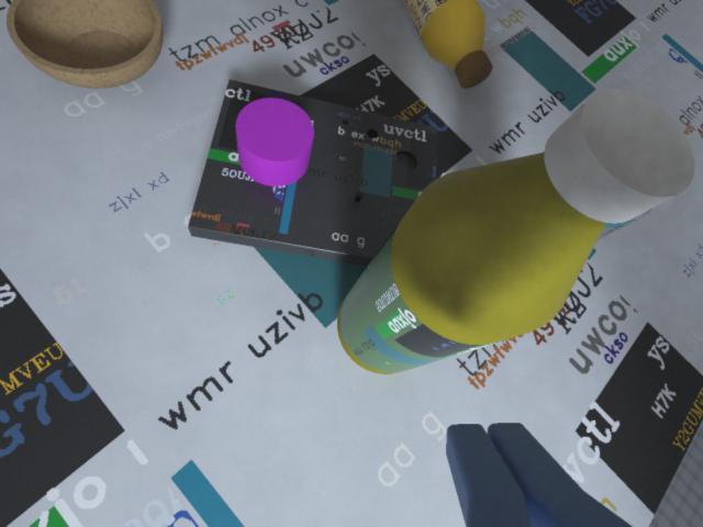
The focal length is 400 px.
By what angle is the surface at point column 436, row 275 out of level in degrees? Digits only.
64
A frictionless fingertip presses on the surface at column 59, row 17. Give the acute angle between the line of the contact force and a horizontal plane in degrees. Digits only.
43
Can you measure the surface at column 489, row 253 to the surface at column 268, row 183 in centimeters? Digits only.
20.0
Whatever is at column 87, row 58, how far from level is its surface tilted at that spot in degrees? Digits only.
0
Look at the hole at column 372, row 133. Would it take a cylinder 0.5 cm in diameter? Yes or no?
yes
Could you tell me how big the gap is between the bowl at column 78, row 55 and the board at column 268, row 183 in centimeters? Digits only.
5.1
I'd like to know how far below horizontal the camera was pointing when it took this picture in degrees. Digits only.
66
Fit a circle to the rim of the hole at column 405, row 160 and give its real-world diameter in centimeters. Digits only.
1.9
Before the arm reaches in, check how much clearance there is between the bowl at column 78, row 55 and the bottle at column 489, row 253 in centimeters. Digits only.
21.6
